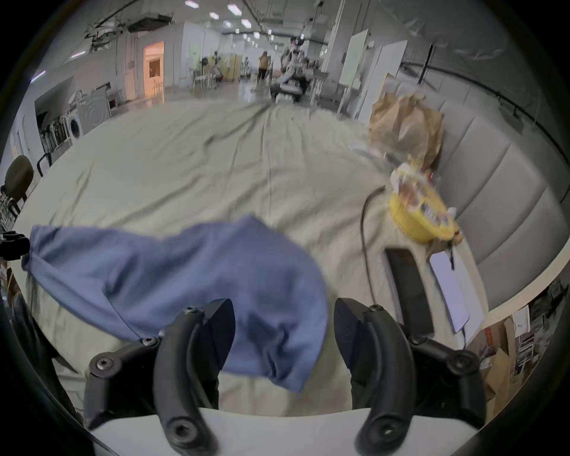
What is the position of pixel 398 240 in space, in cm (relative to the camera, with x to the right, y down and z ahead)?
(21.0, 2.2, 26.7)

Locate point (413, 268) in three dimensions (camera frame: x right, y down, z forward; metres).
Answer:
(0.213, 0.067, 0.224)

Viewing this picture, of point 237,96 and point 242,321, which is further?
point 237,96

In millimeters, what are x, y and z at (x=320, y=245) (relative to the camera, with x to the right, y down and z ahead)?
(49, 23, 231)

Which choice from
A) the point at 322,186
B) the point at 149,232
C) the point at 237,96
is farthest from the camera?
the point at 237,96

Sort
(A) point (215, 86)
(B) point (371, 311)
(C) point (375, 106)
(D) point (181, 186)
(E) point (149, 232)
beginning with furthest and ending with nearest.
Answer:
(A) point (215, 86) → (C) point (375, 106) → (D) point (181, 186) → (E) point (149, 232) → (B) point (371, 311)

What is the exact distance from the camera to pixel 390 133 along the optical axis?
0.433 m

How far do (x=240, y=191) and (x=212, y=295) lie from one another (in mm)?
170

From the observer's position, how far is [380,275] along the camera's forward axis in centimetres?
21.6

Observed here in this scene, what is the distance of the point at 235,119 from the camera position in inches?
18.93

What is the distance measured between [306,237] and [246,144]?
28.3 centimetres

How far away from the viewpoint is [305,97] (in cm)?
325.3

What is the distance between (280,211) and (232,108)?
2.042 ft

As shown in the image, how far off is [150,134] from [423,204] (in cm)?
76.4

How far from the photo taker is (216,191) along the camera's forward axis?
10.15 inches

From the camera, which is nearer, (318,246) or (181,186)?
(318,246)

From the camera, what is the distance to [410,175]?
32.8 centimetres

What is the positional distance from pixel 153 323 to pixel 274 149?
0.399 meters

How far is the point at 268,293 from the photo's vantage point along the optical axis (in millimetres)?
171

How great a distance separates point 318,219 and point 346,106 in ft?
14.225

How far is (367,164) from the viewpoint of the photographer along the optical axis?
16.45 inches

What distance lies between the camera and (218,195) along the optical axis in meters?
0.254
